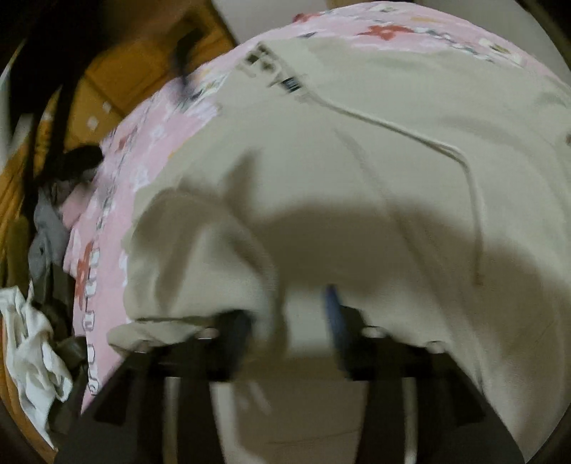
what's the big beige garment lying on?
a pink flowered sheet

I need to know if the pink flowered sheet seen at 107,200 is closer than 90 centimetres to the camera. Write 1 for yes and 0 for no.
1

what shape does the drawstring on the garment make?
It's a long thin cord that runs fairly straight, then bends and hangs down.

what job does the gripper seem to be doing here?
folding or handling clothing

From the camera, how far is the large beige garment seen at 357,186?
16.3 centimetres

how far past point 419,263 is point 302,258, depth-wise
3.4 centimetres

